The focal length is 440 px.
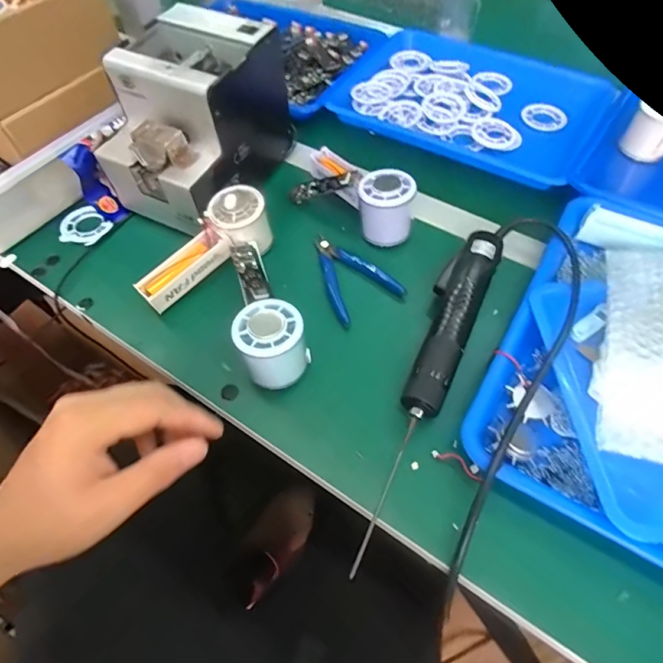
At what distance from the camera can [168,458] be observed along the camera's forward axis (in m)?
0.278

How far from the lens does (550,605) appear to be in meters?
0.323

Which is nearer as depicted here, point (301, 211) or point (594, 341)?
point (594, 341)

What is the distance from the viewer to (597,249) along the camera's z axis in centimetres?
46.4

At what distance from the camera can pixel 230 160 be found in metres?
0.457

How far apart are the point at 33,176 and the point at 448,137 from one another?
47.9 cm

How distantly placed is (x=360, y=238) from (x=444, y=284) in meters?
0.117

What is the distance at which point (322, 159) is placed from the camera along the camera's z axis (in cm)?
50.7

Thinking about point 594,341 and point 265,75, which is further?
point 265,75

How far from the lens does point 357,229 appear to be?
48.9cm

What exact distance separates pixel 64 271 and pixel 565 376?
1.663ft

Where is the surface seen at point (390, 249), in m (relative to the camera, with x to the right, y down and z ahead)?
(0.064, -0.088, 0.475)

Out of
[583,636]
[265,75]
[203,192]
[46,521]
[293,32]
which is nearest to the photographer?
[46,521]

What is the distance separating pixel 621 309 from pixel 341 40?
58.7 cm

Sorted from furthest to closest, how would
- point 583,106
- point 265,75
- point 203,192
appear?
point 583,106 → point 265,75 → point 203,192

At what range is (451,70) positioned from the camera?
2.153ft

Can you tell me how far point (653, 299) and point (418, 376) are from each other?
211mm

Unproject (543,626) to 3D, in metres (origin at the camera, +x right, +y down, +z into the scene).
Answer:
(0.154, 0.214, 0.319)

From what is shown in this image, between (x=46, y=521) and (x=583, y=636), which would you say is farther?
(x=583, y=636)

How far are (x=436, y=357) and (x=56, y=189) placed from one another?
1.419 ft

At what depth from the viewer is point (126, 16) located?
538 millimetres

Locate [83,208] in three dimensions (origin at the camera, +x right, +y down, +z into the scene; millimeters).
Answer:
(-288, -143, 510)

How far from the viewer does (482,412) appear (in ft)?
1.177
